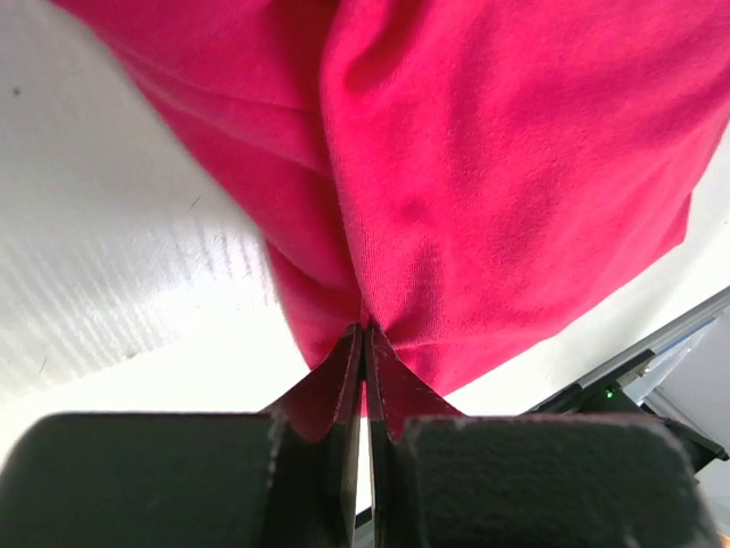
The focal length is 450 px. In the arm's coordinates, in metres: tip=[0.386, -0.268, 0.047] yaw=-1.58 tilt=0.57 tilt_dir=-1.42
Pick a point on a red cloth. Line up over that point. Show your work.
Red cloth: pixel (454, 170)
Spot straight below the gripper: (346, 311)
Error right in the image ≈ 0.025 m
Error up in the image ≈ 0.055 m
Image right, in the arm's axes = (cos(yaw), sin(yaw)) = (cos(-1.58), sin(-1.58)) = (-0.009, -1.000)
Image up, in the arm's axes = (-sin(yaw), cos(yaw)) = (1.000, -0.009)
Move = error right × image right + error up × image up = 0.025 × (-0.009, -1.000) + 0.055 × (1.000, -0.009) = (0.055, -0.025) m
Goal = tip + move = (0.386, -0.268) + (0.055, -0.025) = (0.441, -0.293) m
Distance to move = √(0.055² + (-0.025)²) = 0.060 m
Lined up before moving (within 0.02 m)? 0.060 ≥ 0.02, so no
